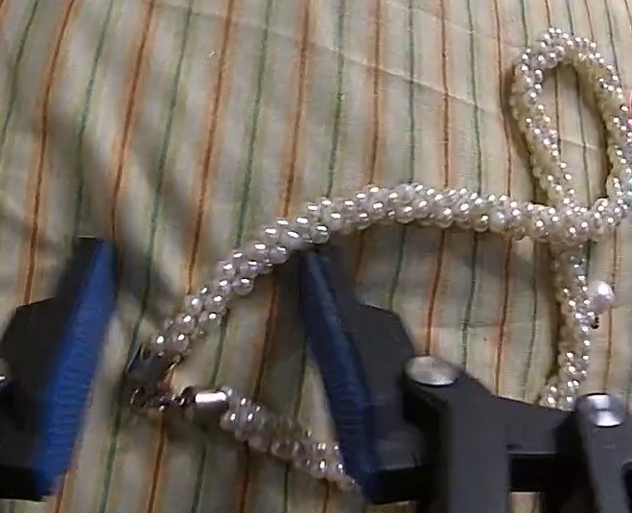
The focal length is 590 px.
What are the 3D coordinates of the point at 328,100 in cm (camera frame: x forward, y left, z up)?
(13.0, -0.3, 3.5)

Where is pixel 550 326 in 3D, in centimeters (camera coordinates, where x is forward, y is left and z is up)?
(13.9, -5.8, -2.0)

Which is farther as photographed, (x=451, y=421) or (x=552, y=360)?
(x=552, y=360)

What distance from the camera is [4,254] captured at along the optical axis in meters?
0.107

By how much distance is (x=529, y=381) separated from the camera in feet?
0.446

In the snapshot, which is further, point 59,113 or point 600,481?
point 59,113

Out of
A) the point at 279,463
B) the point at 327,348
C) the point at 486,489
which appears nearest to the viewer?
the point at 486,489

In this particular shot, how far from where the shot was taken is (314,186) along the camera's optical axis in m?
0.126

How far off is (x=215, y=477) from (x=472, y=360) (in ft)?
0.200

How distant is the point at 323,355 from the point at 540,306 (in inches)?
2.61

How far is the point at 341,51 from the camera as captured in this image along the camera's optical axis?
0.133 meters

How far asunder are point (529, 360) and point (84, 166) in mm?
111

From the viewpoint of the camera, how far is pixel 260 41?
5.01 inches

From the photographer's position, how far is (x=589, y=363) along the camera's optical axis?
0.140 m

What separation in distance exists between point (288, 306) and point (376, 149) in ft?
0.131

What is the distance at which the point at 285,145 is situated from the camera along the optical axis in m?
0.126

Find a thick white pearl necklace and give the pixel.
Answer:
(403, 208)

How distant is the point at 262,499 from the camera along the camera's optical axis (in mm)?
117
